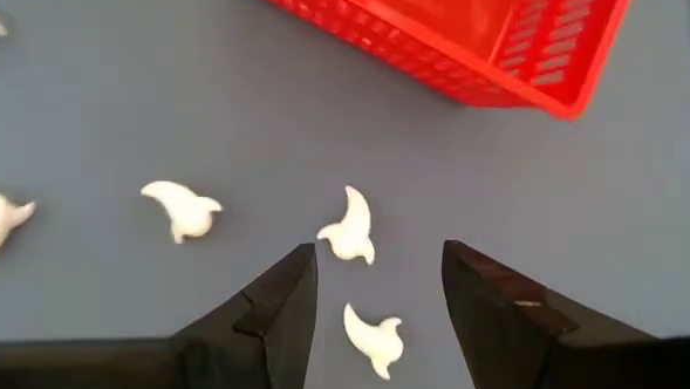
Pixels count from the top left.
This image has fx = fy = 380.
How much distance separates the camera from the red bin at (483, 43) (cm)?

18.6 centimeters

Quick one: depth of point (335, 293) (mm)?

176 millimeters

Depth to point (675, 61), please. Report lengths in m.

0.214 meters

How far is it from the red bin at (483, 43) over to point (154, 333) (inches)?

7.9 inches

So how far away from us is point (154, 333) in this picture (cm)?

16.0 centimeters

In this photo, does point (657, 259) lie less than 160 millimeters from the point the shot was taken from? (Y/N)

N

